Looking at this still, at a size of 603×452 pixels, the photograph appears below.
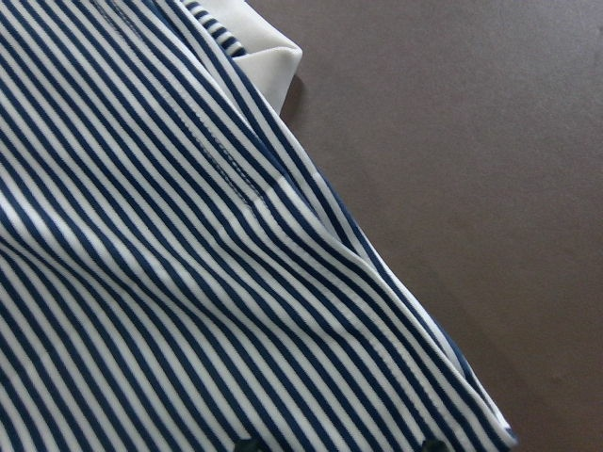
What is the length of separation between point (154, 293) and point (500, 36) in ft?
0.648

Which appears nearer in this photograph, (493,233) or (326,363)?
(326,363)

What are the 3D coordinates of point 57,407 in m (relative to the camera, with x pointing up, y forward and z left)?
(-0.066, 0.156, 0.088)

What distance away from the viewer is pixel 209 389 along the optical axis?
0.507 feet

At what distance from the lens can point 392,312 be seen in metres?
0.162

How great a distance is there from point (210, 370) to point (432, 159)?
0.415 feet

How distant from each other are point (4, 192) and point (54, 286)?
4.4cm

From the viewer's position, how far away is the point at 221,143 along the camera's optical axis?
17.7cm

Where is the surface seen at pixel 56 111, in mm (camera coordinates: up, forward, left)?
(48, 186, 105)

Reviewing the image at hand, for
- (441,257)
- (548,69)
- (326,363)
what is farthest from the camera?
(548,69)

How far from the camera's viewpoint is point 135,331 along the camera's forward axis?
0.162 m

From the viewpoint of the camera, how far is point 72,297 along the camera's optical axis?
16.6 cm

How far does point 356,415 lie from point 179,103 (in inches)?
5.54

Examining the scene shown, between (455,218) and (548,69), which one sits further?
(548,69)

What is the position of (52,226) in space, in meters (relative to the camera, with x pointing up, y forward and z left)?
(-0.001, 0.166, 0.096)

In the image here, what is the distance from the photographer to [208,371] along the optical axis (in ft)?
0.514

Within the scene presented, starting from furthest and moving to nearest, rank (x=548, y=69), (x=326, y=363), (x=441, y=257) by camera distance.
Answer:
(x=548, y=69), (x=441, y=257), (x=326, y=363)

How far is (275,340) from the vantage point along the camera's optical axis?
0.528 ft

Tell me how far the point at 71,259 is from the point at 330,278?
97mm

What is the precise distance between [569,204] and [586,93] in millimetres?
58

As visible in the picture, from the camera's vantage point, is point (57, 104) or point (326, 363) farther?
point (57, 104)

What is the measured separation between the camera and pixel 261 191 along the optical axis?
0.172 metres

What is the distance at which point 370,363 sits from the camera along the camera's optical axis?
158 mm
